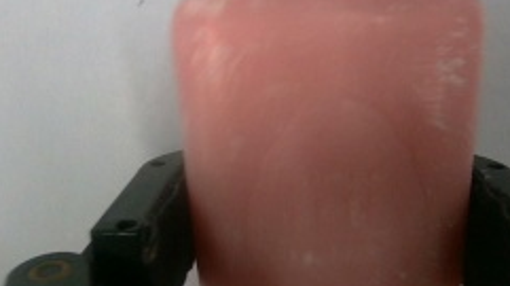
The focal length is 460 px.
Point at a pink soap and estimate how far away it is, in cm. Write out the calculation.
Pixel: (324, 174)
Edges: (188, 186), (471, 170)
Apparent size = √((471 − 188)² + (186 − 170)²) = 283 px
True size ≈ 4.8 cm
Depth = focal length × true size / apparent size = 460 × 4.8 / 283 = 7.8 cm
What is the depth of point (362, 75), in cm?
7.0
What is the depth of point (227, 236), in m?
0.079
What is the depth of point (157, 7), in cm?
10.1
